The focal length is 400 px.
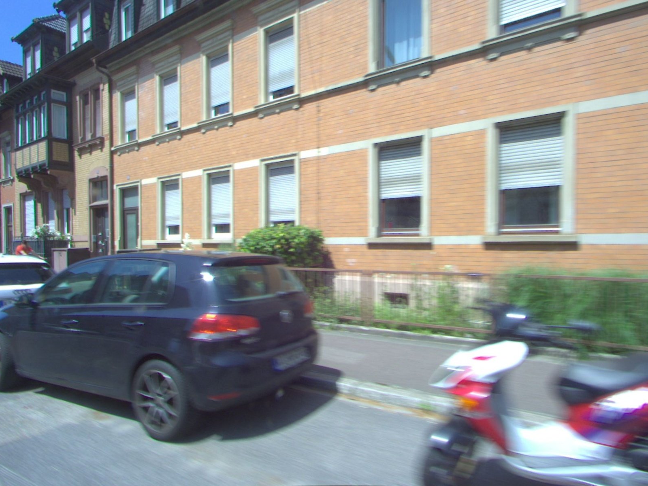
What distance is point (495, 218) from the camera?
269 inches

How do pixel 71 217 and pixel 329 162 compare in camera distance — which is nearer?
pixel 329 162

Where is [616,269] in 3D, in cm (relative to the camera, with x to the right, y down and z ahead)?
(435, 39, 575)

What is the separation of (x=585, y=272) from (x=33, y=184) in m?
21.4

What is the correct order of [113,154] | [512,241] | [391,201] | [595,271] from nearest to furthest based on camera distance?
1. [595,271]
2. [512,241]
3. [391,201]
4. [113,154]

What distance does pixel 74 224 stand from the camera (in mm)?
16951

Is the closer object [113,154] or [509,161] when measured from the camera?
[509,161]

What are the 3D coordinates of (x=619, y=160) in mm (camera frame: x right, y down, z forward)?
(4394, -1172, 5765)

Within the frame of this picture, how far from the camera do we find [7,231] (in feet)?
71.8

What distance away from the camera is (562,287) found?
5025mm

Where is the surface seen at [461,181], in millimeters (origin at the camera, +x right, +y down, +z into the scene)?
(2517, -1071, 7162)

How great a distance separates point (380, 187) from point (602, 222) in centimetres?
399

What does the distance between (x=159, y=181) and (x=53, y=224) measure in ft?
29.3

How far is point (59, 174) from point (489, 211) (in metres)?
16.7

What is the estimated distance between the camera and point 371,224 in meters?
8.32

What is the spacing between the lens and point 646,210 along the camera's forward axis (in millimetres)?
5577

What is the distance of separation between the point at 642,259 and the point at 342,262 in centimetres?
532

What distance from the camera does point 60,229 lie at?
701 inches

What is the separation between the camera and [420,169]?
25.7 feet

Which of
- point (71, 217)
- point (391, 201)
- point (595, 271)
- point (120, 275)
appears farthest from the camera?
point (71, 217)

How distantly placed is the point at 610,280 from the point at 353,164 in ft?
17.3

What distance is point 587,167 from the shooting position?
5994 millimetres
